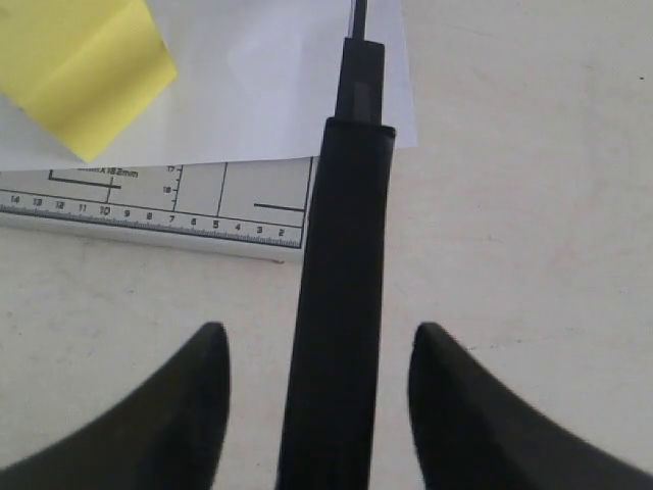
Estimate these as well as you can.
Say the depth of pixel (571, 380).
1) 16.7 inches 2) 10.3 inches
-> 2)
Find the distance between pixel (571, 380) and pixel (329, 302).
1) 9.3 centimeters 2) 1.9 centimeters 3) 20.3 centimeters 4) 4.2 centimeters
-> 3)
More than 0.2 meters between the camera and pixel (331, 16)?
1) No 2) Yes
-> 2)
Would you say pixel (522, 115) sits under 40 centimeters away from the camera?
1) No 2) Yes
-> 2)
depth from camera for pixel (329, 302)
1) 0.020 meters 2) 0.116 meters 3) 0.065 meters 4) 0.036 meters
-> 2)
